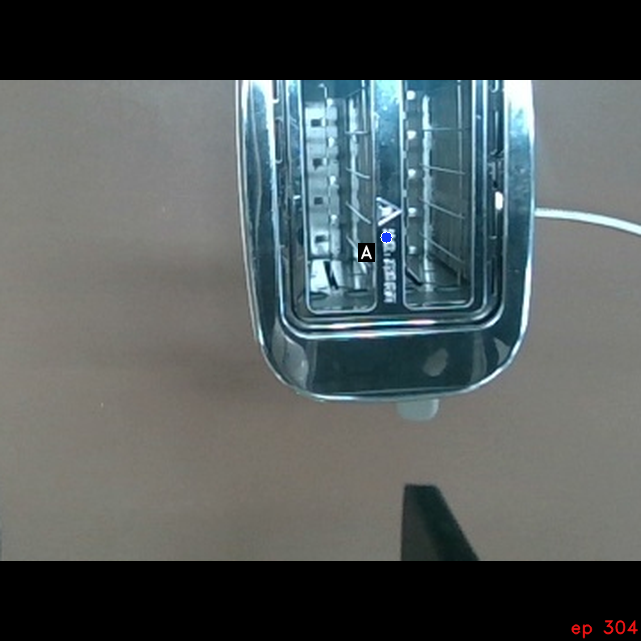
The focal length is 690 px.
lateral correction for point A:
84 millimeters right
